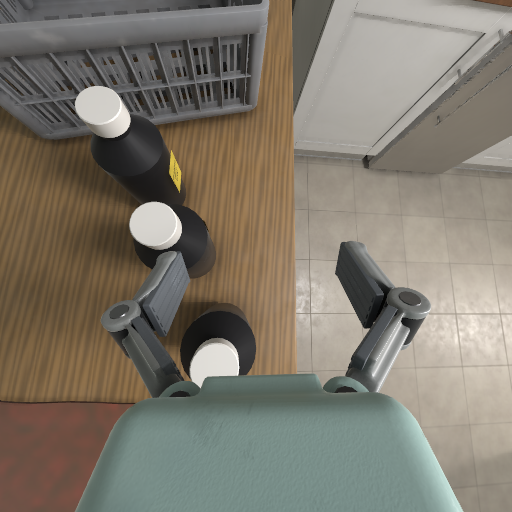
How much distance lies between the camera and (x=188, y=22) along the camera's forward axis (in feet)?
0.880

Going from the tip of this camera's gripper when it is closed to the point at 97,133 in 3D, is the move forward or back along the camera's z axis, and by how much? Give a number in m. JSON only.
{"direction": "forward", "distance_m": 0.079}

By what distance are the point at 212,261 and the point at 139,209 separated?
16.7 cm

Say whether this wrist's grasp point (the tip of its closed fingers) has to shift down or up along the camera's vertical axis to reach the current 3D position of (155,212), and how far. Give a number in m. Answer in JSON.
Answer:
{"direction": "up", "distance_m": 0.043}

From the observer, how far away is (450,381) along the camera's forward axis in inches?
52.38

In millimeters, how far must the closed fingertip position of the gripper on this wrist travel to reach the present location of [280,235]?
282

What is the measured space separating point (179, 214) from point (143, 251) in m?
0.056

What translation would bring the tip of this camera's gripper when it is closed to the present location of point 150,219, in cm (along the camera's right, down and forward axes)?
(-9.9, -3.7, 5.7)

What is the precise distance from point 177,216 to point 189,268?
0.067 metres

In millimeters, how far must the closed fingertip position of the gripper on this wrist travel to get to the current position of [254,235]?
273

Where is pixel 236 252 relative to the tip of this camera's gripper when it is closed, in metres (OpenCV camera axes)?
(-0.039, -0.010, 0.261)

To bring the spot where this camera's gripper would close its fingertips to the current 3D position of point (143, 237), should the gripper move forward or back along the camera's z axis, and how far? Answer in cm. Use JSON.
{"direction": "forward", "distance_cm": 5.4}

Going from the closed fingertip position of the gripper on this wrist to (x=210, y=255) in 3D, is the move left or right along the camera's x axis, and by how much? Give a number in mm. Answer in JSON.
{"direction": "left", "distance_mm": 69}

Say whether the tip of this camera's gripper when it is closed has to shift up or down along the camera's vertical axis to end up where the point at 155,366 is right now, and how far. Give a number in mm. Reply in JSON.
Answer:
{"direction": "down", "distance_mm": 34}

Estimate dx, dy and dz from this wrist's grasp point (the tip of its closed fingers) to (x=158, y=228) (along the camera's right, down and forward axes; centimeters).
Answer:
(-9.1, -2.8, 5.6)

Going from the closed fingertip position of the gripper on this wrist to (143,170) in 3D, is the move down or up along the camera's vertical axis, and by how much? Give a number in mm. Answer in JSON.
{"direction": "up", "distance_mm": 107}

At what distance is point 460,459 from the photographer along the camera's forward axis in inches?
49.88

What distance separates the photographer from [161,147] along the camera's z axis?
26.3cm

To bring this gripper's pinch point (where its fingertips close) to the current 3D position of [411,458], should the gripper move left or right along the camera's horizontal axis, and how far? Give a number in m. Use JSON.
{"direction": "right", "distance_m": 0.026}

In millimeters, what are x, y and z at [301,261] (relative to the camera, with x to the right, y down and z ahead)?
(286, 35, 1341)
